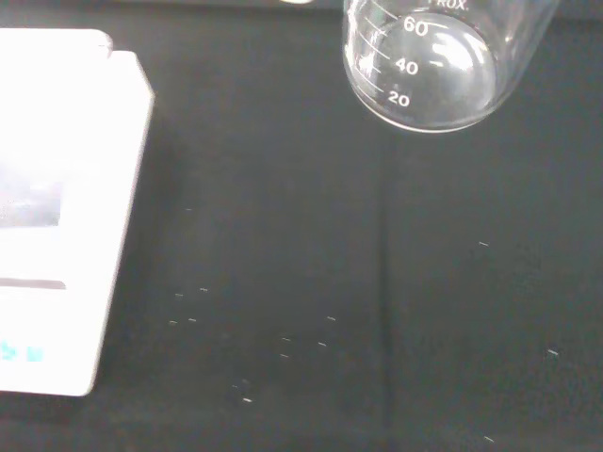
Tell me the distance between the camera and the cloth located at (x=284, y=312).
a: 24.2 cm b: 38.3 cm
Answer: b
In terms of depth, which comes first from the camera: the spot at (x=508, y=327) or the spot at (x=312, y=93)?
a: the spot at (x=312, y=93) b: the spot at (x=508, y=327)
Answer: b
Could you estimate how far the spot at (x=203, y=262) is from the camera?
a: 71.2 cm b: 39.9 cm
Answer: b
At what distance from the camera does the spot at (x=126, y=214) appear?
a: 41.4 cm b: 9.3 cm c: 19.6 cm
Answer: a
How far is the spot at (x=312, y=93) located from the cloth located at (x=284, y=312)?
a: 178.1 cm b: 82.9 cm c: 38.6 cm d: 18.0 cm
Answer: d
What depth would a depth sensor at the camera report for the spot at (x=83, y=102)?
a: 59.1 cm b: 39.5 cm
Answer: b
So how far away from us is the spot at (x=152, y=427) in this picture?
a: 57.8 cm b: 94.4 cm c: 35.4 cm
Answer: c
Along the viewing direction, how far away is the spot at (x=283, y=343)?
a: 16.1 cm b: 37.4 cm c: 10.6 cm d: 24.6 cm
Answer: b
